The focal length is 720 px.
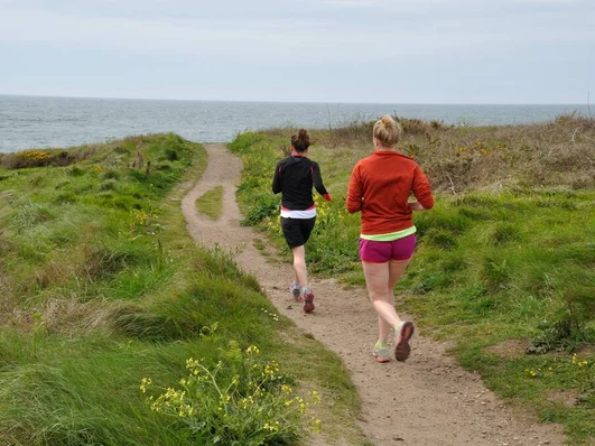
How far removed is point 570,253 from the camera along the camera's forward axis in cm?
810

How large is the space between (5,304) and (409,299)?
4.86 m

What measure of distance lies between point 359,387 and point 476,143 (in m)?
11.5

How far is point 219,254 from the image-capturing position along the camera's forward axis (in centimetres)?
911

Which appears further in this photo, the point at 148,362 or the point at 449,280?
the point at 449,280

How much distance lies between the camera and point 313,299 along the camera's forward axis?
8.75 m

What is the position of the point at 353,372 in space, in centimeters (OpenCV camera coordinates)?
(51, 136, 655)

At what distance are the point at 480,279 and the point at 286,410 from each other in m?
4.25

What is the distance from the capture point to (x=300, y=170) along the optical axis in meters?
8.46

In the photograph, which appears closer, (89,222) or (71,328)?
(71,328)

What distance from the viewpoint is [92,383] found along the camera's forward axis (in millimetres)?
4702

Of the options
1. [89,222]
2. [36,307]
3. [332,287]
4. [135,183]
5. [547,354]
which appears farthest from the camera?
[135,183]

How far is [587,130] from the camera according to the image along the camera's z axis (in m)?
20.7

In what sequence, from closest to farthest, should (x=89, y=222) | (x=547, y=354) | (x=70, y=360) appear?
(x=70, y=360) < (x=547, y=354) < (x=89, y=222)

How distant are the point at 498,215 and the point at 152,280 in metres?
5.60

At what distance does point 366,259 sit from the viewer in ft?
20.7

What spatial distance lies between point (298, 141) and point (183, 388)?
13.8 feet

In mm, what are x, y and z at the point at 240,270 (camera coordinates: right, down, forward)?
(-710, 592, 8935)

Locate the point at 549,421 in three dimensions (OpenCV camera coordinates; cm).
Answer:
(184, 145, 527)

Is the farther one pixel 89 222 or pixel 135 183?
pixel 135 183

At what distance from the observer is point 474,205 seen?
1181cm

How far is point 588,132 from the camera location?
20.0m

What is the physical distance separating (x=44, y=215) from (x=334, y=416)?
10.3 metres
